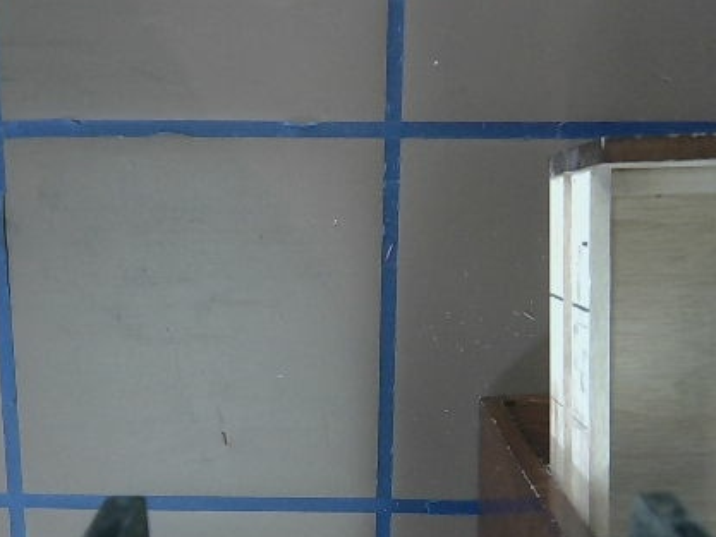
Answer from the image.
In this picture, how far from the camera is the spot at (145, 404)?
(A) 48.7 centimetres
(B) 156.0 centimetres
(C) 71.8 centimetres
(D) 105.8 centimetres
(A) 48.7 centimetres
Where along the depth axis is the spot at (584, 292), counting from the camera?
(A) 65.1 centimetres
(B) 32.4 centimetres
(B) 32.4 centimetres
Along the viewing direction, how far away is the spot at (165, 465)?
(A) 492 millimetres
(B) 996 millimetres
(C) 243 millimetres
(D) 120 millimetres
(A) 492 millimetres
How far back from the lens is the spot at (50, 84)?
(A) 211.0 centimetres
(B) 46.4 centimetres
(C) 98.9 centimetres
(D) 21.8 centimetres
(B) 46.4 centimetres
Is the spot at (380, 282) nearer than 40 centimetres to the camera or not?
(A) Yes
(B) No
(B) No
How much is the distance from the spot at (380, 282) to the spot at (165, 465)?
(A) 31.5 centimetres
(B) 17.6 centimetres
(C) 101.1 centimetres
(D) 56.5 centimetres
(B) 17.6 centimetres
